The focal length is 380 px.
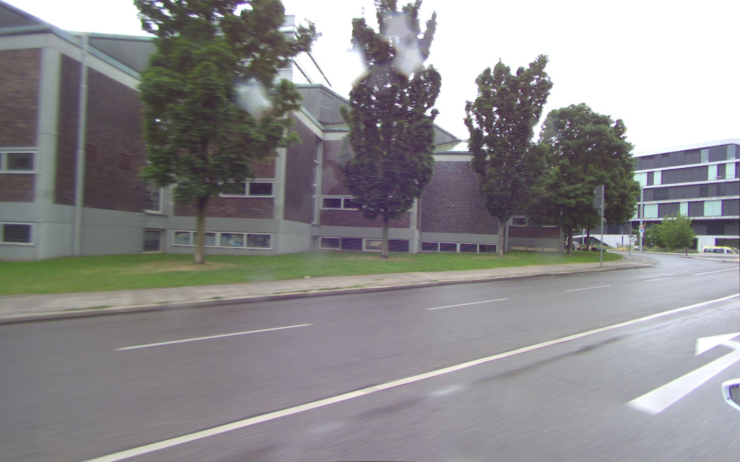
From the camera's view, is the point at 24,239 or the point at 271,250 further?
the point at 271,250

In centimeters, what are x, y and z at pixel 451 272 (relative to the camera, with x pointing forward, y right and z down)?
(1554, 322, 151)

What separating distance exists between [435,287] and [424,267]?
14.4 feet

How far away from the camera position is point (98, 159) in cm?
1792

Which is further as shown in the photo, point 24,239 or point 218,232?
point 218,232

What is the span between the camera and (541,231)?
39.1 m

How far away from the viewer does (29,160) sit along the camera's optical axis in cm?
1791

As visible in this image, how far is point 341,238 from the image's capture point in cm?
2793

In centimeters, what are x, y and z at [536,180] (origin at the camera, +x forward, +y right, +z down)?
(2594, 1119, -352)

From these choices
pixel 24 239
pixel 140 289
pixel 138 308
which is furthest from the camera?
pixel 24 239

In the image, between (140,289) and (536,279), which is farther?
(536,279)

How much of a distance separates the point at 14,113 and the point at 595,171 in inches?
1368

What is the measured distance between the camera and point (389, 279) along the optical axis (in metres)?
13.1

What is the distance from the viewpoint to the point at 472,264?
18.9 meters

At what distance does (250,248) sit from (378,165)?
8.85 meters

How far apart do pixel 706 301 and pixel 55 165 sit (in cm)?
2286

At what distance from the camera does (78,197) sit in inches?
647

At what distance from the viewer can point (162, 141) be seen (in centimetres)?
1434

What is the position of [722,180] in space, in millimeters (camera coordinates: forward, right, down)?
(76022, 70080, -10225)

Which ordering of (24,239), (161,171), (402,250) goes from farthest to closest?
(402,250) → (24,239) → (161,171)

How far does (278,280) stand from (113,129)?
13.2m

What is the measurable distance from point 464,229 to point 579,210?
9061 millimetres

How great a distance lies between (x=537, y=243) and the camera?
1541 inches
